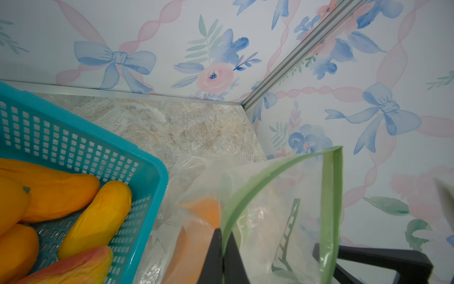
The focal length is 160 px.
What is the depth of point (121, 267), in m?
0.188
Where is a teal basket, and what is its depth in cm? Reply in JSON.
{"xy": [46, 136], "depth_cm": 22.0}
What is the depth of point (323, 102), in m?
0.534
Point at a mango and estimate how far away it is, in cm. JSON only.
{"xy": [97, 226], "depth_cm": 21.9}
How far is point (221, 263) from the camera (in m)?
0.067
